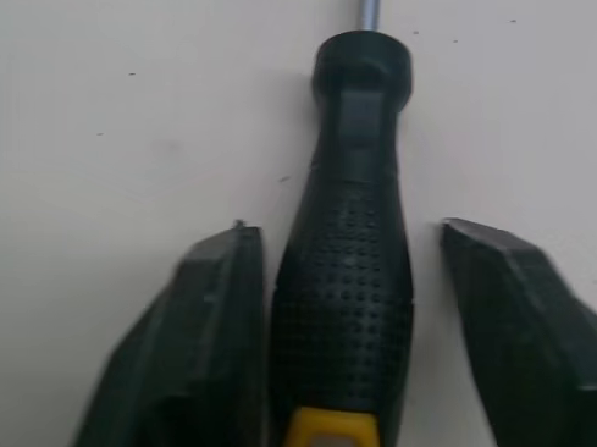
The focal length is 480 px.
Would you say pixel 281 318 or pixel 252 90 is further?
pixel 252 90

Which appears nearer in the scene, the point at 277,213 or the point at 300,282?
the point at 300,282

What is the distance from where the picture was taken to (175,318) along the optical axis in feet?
0.20

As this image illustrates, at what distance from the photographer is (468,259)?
0.08 metres

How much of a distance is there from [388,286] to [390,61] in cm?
4.3

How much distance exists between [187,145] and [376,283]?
5.4 cm

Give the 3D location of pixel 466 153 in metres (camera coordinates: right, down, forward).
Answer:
(0.037, -0.016, 0.106)

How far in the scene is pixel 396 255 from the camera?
0.269ft

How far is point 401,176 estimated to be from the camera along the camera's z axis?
0.10 meters

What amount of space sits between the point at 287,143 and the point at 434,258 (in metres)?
0.04

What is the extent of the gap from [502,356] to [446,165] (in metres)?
0.05

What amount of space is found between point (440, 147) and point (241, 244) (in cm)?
5.4

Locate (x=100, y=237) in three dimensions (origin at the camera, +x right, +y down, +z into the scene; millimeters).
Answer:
(-42, 3, 102)

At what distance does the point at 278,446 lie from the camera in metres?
0.08

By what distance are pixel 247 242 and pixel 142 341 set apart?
0.082 ft

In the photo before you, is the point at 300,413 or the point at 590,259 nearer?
the point at 300,413

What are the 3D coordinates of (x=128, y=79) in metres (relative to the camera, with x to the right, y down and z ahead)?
(-0.040, -0.034, 0.112)

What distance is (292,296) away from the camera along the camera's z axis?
0.08 meters

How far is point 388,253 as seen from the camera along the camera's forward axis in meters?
0.08

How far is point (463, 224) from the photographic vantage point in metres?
0.09

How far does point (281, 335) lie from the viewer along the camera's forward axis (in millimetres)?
80
